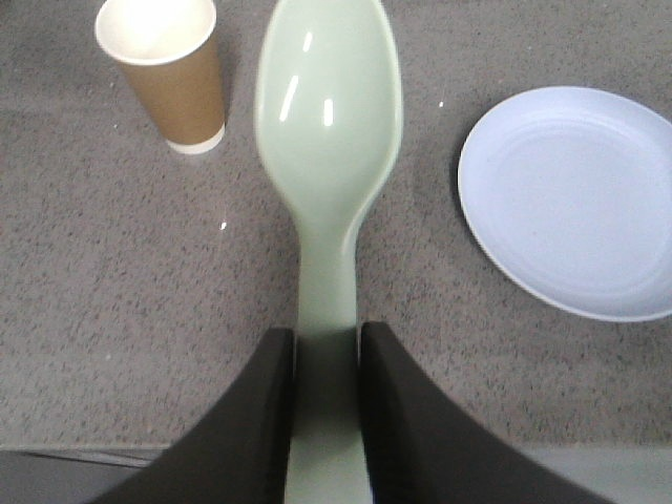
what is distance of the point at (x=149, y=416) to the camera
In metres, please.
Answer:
0.373 m.
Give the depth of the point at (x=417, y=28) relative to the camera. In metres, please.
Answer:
Maybe 0.561 m.
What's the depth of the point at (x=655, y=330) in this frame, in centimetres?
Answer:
Around 40.7 cm.
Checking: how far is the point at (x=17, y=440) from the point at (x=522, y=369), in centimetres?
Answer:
About 36.7 cm.
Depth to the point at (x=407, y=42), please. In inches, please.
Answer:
I'd say 21.7 in.
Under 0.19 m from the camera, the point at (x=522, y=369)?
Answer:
No.
